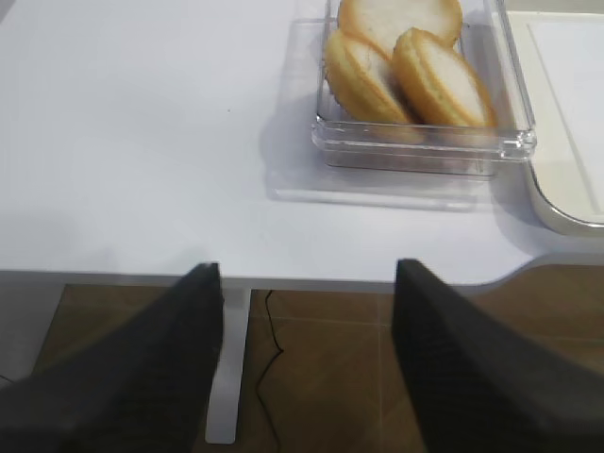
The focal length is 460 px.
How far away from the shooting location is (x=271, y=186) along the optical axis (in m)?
0.331

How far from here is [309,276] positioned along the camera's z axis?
0.289 metres

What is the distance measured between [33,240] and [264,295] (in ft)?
2.831

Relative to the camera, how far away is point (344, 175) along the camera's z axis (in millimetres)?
336

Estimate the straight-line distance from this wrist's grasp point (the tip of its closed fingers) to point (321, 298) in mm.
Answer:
1036

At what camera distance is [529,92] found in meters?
0.375

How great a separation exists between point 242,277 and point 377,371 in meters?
0.824

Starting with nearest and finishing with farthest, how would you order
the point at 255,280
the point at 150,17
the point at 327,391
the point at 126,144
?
1. the point at 255,280
2. the point at 126,144
3. the point at 150,17
4. the point at 327,391

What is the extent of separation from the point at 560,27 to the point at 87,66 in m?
0.425

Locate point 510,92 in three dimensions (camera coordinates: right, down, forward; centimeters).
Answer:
(14.4, -7.9, 32.5)

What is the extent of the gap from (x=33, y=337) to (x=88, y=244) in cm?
92.4

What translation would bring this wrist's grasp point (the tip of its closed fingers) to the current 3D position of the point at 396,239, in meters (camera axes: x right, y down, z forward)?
(0.061, -0.006, 0.183)

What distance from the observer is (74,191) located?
333mm

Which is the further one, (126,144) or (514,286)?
(514,286)

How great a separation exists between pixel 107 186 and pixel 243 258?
4.70 inches

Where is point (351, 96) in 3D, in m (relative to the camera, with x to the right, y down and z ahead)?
(0.032, -0.072, 0.305)

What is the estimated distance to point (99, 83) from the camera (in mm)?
400

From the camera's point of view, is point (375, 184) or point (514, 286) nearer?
point (375, 184)

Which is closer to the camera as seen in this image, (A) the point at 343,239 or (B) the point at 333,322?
(A) the point at 343,239

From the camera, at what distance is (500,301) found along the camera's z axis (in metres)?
1.117

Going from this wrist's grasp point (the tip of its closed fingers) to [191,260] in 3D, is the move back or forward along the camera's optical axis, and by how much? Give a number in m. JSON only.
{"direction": "forward", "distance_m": 0.178}

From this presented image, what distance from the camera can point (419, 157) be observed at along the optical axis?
30.7 cm

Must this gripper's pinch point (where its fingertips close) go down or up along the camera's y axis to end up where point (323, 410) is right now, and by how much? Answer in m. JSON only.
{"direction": "down", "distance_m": 0.404}

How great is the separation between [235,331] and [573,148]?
84.1 centimetres

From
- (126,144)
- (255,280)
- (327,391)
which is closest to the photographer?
(255,280)

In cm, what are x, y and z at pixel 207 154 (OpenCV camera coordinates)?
(-7.3, -3.9, 35.0)

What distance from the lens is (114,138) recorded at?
0.363 meters
